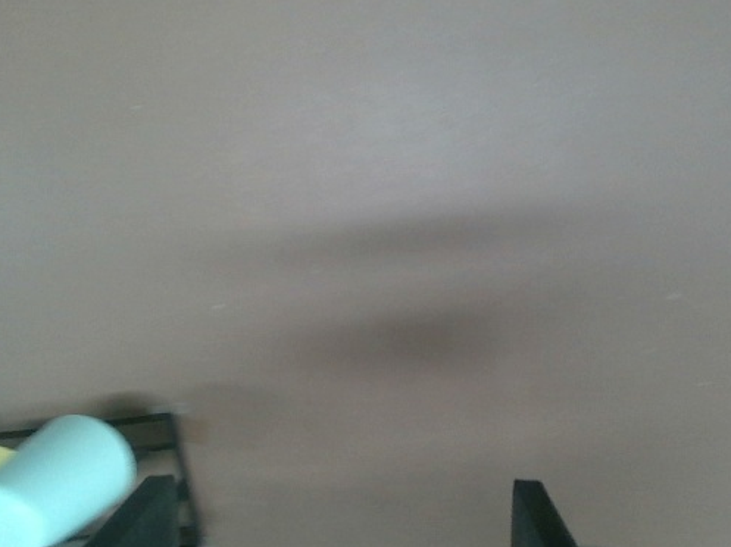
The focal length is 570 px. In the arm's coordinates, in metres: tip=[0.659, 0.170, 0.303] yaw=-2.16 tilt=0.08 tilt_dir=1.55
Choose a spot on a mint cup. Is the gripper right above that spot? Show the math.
Mint cup: at (47, 488)
Going straight down, the gripper lands at: (395, 298)
Offset right in the image ~ -0.213 m
Offset up in the image ~ -0.095 m
Image right, in the arm's axes = (cos(yaw), sin(yaw)) = (cos(-2.16), sin(-2.16)) = (-0.556, -0.831)
Image up, in the arm's axes = (-sin(yaw), cos(yaw)) = (0.831, -0.556)
Move = offset right * image right + offset up * image up = -0.213 * (-0.556, -0.831) + (-0.095) * (0.831, -0.556) = (0.039, 0.230) m
New position = tip + move = (0.659, 0.170) + (0.039, 0.230) = (0.698, 0.400) m
Length of the move = sqrt(0.039**2 + 0.230**2) = 0.233 m
Lined up (within 0.02 m)? 0.233 >= 0.02, so no
